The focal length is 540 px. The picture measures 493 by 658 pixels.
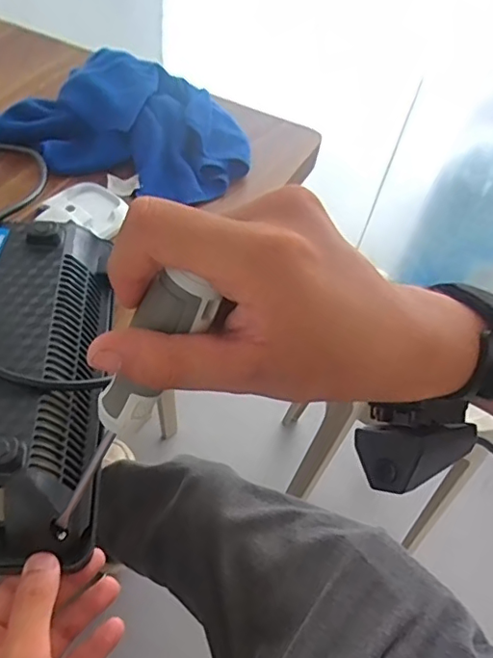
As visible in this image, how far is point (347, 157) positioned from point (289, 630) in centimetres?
154.3

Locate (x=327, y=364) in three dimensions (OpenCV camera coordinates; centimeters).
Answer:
(2.8, 1.3, 19.8)

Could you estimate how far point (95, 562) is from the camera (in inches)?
11.96

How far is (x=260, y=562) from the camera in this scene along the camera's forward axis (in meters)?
0.513

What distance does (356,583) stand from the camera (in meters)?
0.465

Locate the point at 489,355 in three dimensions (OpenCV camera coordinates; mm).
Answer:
(101, 13, 241)

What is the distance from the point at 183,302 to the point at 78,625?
216 mm

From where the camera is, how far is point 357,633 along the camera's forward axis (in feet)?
1.416

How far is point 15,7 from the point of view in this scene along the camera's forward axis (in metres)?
1.453

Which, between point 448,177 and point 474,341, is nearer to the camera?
point 474,341

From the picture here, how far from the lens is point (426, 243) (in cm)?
145.2

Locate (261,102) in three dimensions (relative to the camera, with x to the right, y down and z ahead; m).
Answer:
(0.041, -0.757, 1.948)

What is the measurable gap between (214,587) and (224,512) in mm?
75

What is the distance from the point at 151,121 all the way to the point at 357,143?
126.2 cm

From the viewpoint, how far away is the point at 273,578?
501 mm

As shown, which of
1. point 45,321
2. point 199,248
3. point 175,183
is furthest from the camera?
point 175,183

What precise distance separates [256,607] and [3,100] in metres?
0.607

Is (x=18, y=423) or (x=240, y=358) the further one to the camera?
(x=18, y=423)

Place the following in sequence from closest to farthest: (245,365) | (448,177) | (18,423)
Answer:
1. (245,365)
2. (18,423)
3. (448,177)

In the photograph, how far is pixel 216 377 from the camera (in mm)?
190

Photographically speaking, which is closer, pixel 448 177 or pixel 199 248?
pixel 199 248

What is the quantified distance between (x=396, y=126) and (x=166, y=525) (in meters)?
1.331

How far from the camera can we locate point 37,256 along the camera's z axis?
0.385m
